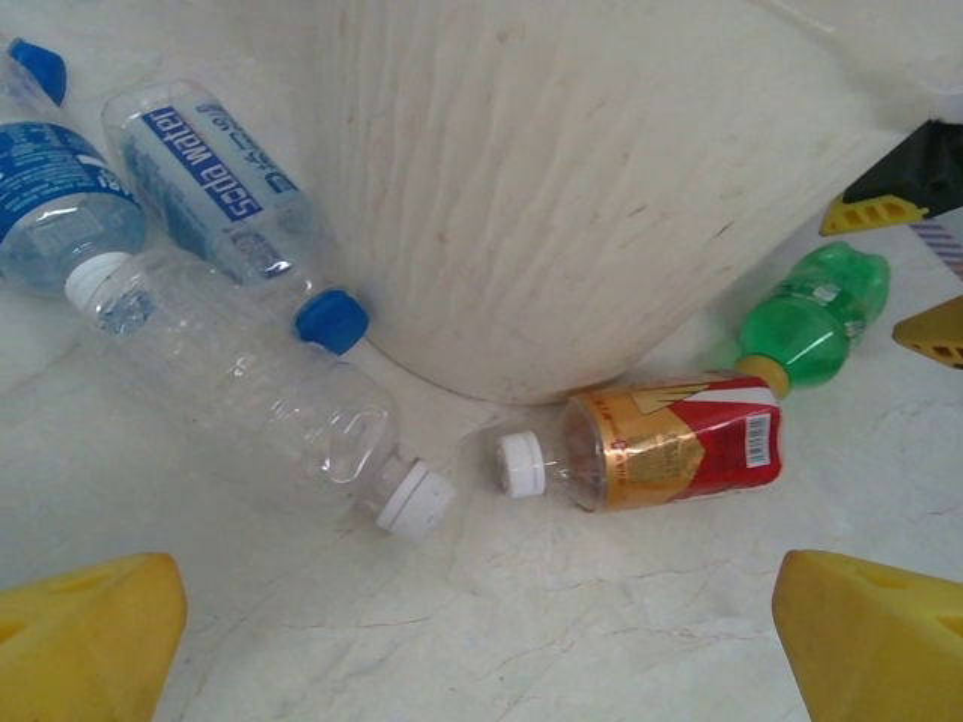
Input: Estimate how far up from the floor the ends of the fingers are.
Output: The fingertips are 17.3 cm off the floor.
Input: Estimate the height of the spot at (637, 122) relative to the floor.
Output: Measured up from the floor, the spot at (637, 122) is at 18.2 cm.
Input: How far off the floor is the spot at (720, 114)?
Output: Relative to the floor, the height of the spot at (720, 114) is 19.2 cm.
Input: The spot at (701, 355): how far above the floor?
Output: Relative to the floor, the height of the spot at (701, 355) is 0.0 cm.
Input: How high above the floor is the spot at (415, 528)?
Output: The spot at (415, 528) is 3.8 cm above the floor.
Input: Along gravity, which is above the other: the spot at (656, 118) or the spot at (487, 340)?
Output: The one that's higher is the spot at (656, 118).
